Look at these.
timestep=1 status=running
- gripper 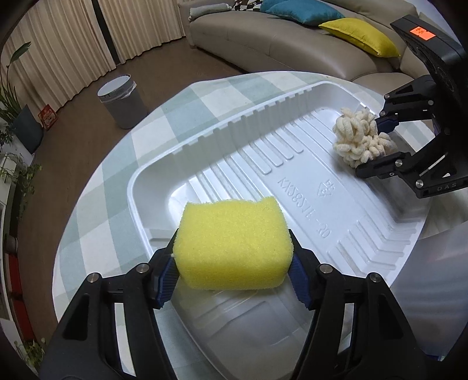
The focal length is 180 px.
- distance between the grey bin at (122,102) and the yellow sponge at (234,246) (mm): 986
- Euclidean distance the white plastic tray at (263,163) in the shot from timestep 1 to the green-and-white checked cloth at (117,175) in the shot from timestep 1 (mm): 166
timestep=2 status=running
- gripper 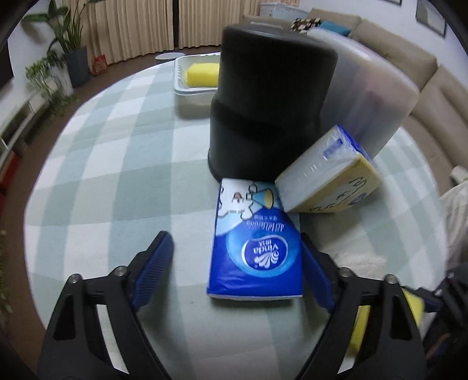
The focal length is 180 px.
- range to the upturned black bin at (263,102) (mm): 84
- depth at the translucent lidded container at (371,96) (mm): 82
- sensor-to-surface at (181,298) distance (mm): 96
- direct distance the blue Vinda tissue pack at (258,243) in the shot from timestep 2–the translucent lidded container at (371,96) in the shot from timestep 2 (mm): 121
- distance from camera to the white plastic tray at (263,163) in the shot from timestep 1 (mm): 167
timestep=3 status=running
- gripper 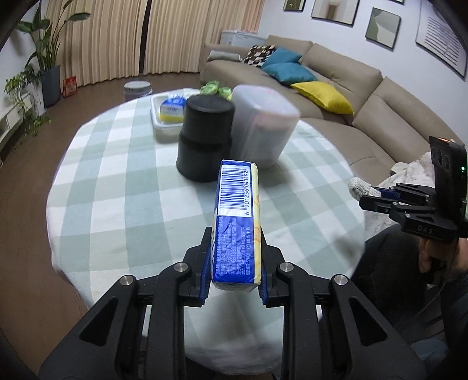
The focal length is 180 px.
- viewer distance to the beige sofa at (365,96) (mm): 953
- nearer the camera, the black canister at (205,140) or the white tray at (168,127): black canister
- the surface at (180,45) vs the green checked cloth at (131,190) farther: surface at (180,45)
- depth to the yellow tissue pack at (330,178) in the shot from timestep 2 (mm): 78
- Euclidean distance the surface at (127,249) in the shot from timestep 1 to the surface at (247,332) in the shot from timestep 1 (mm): 125
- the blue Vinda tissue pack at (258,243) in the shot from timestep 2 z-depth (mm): 97
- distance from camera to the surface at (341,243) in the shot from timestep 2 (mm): 122
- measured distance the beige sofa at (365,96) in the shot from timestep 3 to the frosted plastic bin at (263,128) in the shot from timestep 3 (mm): 1331
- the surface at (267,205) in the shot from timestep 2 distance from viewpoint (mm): 111
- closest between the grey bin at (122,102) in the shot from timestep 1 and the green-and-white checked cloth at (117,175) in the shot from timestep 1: green-and-white checked cloth
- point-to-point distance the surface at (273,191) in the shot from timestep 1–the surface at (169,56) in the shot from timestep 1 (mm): 1965
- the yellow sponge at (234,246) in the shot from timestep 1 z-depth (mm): 89
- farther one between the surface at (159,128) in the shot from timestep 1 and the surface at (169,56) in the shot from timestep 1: surface at (169,56) in the shot from timestep 1
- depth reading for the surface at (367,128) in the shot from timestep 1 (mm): 127
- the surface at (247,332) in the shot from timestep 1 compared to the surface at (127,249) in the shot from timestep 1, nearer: surface at (247,332) in the shot from timestep 1
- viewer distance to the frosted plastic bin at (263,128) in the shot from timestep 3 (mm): 246
